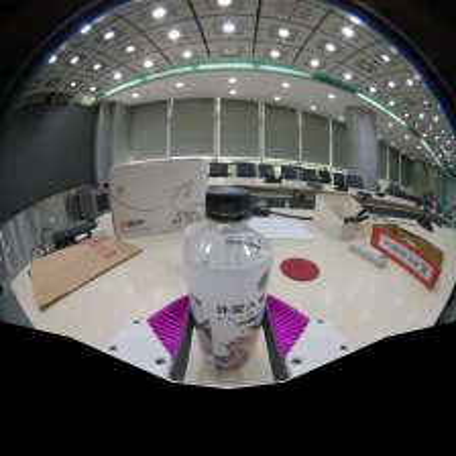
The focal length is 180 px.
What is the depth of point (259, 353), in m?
0.177
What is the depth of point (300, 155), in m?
5.195
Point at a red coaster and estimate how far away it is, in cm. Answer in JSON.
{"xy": [302, 269], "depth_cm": 35.4}
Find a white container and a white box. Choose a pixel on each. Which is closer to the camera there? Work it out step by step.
White container: at (226, 263), depth: about 10.4 cm
White box: at (149, 196), depth: about 48.3 cm
Comparison: 10.4 < 48.3
Closer: white container
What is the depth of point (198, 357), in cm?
17.0
